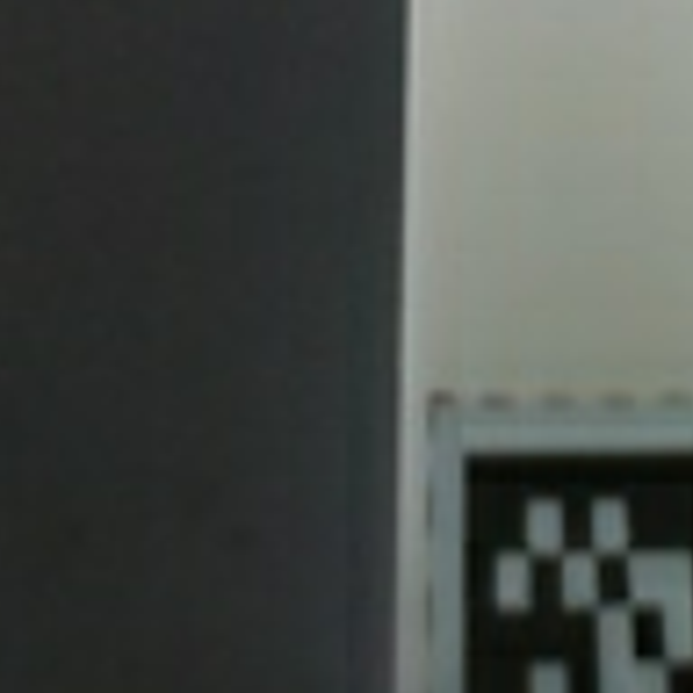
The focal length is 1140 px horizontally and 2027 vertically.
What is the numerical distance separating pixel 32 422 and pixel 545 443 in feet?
0.847

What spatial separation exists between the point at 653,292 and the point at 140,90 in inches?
8.15

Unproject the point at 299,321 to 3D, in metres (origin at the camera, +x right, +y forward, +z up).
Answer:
(-0.012, 0.306, 0.004)

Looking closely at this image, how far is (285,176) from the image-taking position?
0.939ft

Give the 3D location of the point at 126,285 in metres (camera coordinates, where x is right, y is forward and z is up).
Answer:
(-0.055, 0.302, 0.009)

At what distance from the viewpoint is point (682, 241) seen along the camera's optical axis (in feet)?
0.283

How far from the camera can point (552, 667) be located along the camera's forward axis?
7.9 centimetres

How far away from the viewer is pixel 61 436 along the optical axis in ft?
1.063

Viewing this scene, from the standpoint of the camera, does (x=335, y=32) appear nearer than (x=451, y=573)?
No

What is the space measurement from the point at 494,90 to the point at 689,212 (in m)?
0.017

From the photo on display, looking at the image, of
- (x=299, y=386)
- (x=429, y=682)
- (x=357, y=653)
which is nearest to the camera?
(x=429, y=682)

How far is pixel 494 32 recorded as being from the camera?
0.093 m

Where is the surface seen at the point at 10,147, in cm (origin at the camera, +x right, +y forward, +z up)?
(-7.8, 28.5, 2.7)

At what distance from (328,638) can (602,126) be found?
0.278m

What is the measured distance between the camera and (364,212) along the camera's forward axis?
0.952 ft

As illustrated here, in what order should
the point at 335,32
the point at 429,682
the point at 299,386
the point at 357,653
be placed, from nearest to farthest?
the point at 429,682, the point at 335,32, the point at 299,386, the point at 357,653

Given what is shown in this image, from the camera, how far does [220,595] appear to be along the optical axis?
351 millimetres

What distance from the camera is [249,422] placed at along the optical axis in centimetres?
32.2

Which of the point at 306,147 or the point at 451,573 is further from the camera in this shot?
the point at 306,147

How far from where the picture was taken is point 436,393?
85 millimetres

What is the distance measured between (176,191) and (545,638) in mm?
219

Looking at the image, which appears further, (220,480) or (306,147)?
(220,480)

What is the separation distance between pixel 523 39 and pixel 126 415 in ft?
0.789
